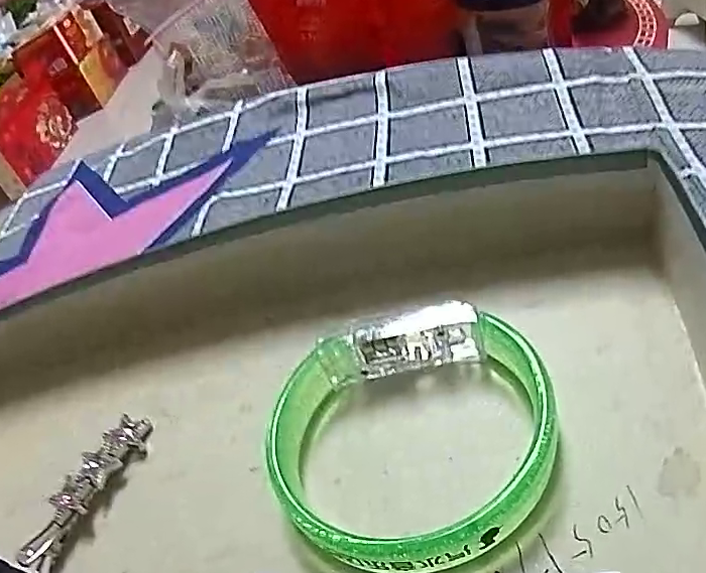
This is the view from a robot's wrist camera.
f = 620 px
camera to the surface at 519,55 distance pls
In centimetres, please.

The surface at 519,55 sits about 30.1 centimetres away.

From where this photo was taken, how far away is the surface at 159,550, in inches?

6.4 inches.

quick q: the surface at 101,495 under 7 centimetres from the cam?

no

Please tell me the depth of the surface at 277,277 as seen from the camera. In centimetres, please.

Roughly 20.5 centimetres from the viewpoint.

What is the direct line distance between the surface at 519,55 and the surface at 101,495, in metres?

Just about 0.276 metres.

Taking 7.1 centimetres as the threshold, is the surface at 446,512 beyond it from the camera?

yes

